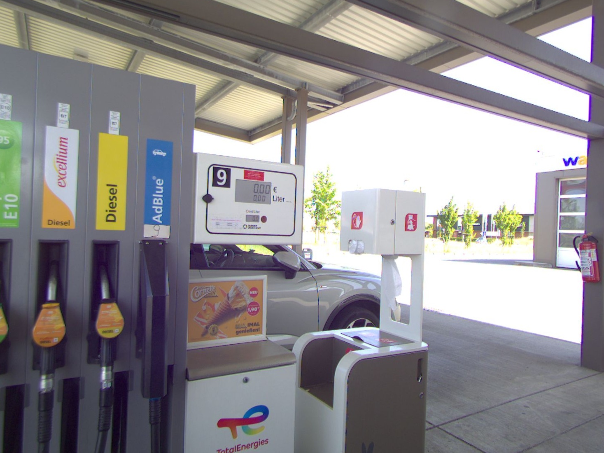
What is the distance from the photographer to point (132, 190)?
4.40 feet

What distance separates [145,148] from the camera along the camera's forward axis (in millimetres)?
1706

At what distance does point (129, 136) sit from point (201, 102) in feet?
1.02

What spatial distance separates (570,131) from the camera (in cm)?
451

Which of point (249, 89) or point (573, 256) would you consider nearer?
point (249, 89)

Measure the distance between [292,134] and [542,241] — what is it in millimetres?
13044

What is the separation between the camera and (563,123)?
418 cm

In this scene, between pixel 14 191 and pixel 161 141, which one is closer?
pixel 14 191

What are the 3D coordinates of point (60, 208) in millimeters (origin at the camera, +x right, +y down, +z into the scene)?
(-736, -53, 1189)

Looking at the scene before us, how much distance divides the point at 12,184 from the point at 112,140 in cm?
40

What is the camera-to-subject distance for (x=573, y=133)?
4.53 metres

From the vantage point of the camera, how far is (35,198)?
1185 mm

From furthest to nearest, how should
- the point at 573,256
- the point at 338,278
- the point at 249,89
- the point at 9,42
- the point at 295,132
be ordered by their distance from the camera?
the point at 295,132, the point at 573,256, the point at 338,278, the point at 249,89, the point at 9,42

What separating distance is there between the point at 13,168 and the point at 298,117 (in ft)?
3.82

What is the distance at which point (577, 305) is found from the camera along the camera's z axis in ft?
15.5

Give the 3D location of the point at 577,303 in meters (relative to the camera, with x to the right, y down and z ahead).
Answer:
(3.07, 0.83, 4.75)

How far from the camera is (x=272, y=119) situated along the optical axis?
1.82m

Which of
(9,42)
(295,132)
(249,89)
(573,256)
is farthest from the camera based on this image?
(295,132)

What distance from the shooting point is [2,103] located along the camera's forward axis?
44.1 inches

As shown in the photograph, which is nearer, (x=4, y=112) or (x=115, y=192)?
(x=4, y=112)

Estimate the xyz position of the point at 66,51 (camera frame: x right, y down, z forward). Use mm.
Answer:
(-745, -528, 1231)

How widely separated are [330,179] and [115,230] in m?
32.6

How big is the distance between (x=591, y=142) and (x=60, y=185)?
17.3 feet
